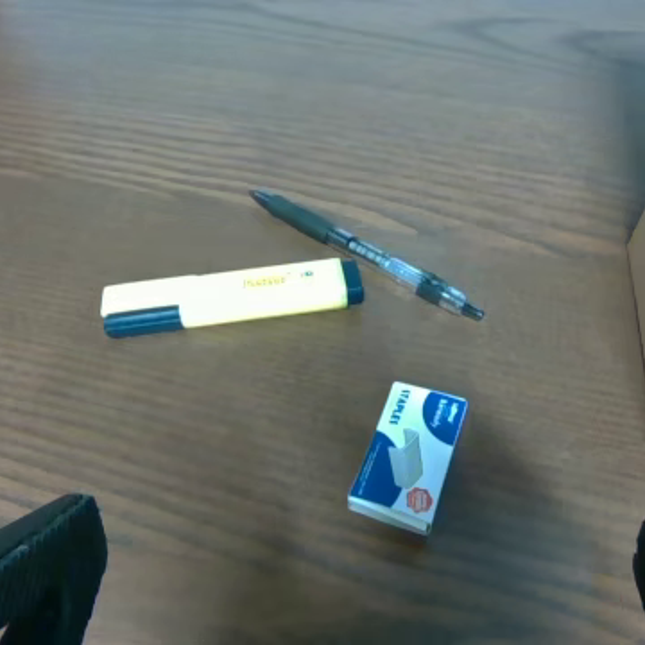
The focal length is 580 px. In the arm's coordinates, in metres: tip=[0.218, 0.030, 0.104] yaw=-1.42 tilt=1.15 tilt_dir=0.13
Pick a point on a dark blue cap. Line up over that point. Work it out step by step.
Dark blue cap: pixel (149, 321)
Going straight down, the gripper lands: below the picture
Gap right in the picture ≈ -0.091 m
Gap up in the picture ≈ 0.129 m
Picture right, in the arm's axes = (cos(yaw), sin(yaw)) = (cos(-1.42), sin(-1.42)) = (0.150, -0.989)
Picture up, in the arm's axes = (-sin(yaw), cos(yaw)) = (0.989, 0.150)
Move = gap right × picture right + gap up × picture up = -0.091 × (0.150, -0.989) + 0.129 × (0.989, 0.150) = (0.114, 0.109) m
Goal = tip + move = (0.218, 0.030) + (0.114, 0.109) = (0.332, 0.139) m
Distance to move = √(0.114² + 0.109²) = 0.158 m
Lined up before the move (within 0.02 m)? 0.158 ≥ 0.02, so no
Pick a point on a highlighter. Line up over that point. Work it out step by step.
Highlighter: pixel (303, 287)
Going straight down, the gripper lands: below the picture
Gap right in the picture ≈ -0.024 m
Gap up in the picture ≈ 0.148 m
Picture right, in the arm's axes = (cos(yaw), sin(yaw)) = (cos(-1.42), sin(-1.42)) = (0.150, -0.989)
Picture up, in the arm's axes = (-sin(yaw), cos(yaw)) = (0.989, 0.150)
Move = gap right × picture right + gap up × picture up = -0.024 × (0.150, -0.989) + 0.148 × (0.989, 0.150) = (0.143, 0.046) m
Goal = tip + move = (0.218, 0.030) + (0.143, 0.046) = (0.361, 0.076) m
Distance to move = √(0.143² + 0.046²) = 0.150 m
Lined up before the move (within 0.02 m)? 0.150 ≥ 0.02, so no
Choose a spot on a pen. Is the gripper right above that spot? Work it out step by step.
Pen: pixel (430, 287)
Going straight down, the gripper lands: below the picture
Gap right in the picture ≈ 0.036 m
Gap up in the picture ≈ 0.156 m
Picture right, in the arm's axes = (cos(yaw), sin(yaw)) = (cos(-1.42), sin(-1.42)) = (0.150, -0.989)
Picture up, in the arm's axes = (-sin(yaw), cos(yaw)) = (0.989, 0.150)
Move = gap right × picture right + gap up × picture up = 0.036 × (0.150, -0.989) + 0.156 × (0.989, 0.150) = (0.160, -0.012) m
Goal = tip + move = (0.218, 0.030) + (0.160, -0.012) = (0.378, 0.018) m
Distance to move = √(0.160² + (-0.012)²) = 0.160 m
Lined up (within 0.02 m)? 0.160 ≥ 0.02, so no
